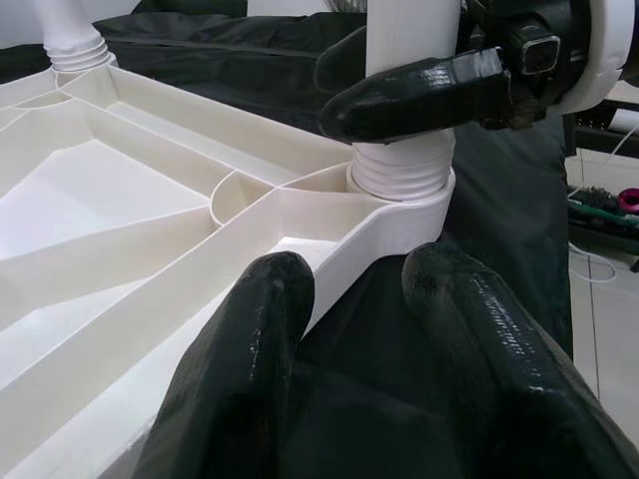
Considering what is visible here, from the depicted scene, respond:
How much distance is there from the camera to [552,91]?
0.485ft

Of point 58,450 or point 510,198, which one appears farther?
point 510,198

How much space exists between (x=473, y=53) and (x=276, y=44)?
0.385m

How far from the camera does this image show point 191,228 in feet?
0.677

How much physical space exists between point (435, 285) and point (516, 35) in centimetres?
10.3

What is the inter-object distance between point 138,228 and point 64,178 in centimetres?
14.2

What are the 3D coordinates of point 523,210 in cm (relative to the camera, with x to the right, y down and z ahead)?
(12.8, -1.9, 25.8)

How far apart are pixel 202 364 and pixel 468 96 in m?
0.131

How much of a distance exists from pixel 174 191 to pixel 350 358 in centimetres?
15.8

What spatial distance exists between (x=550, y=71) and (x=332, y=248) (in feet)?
0.360

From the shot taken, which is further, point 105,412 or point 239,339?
point 105,412

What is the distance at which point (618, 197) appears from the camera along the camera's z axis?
0.985 metres

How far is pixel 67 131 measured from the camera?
30.5 cm

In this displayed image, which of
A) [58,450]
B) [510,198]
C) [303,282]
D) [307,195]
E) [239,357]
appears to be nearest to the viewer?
[239,357]

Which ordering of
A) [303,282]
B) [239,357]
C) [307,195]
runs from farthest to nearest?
[307,195]
[303,282]
[239,357]

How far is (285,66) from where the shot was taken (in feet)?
1.392

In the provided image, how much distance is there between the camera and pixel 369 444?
155mm

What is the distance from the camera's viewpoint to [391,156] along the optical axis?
0.611 ft

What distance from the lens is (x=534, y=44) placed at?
13.0 cm

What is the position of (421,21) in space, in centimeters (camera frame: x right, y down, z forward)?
(3.6, -8.1, 14.8)

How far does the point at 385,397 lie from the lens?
16.9cm

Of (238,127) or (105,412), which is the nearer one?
(105,412)

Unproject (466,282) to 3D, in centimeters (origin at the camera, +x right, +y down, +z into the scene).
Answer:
(2.6, 0.8, 7.3)
